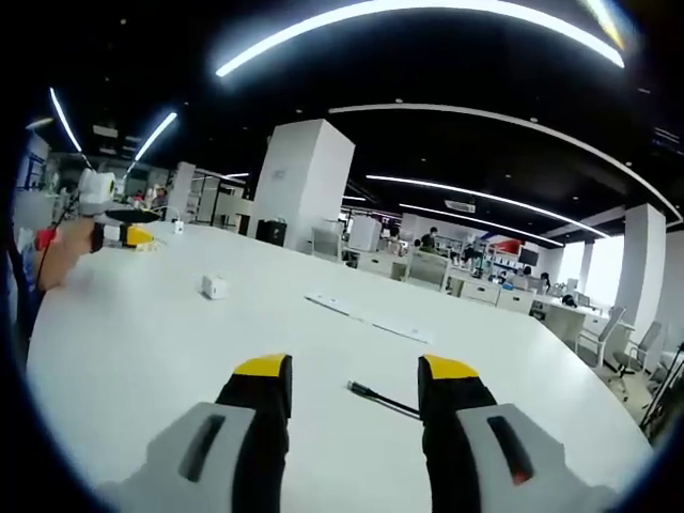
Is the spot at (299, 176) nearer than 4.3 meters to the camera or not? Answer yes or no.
yes
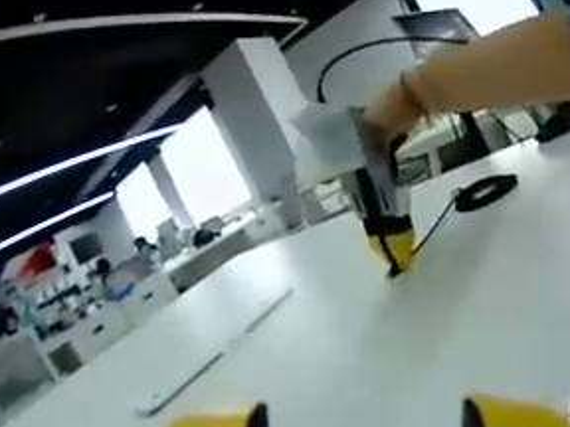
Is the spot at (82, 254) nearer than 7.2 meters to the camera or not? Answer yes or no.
yes
